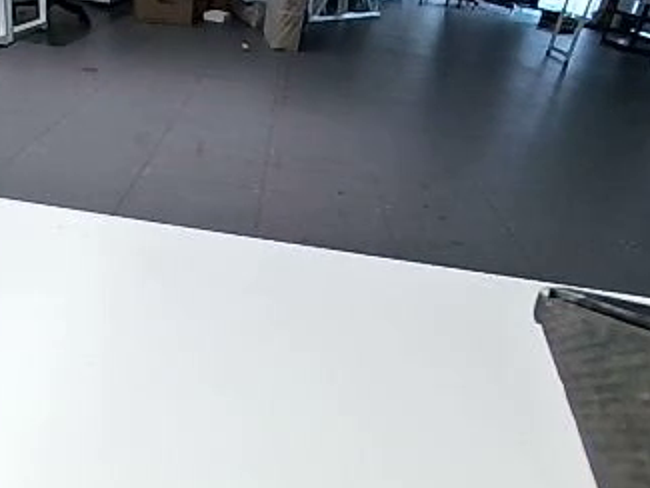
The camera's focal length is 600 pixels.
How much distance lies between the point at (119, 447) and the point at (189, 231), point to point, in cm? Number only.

19.8

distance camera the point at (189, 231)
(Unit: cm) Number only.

41.7

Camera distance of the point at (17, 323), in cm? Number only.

30.0

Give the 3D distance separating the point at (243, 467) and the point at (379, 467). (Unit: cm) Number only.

6.0

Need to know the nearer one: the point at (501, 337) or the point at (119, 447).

point at (119, 447)

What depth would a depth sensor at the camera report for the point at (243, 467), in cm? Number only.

24.7

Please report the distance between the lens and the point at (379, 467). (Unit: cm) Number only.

26.4

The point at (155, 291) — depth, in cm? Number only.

34.7

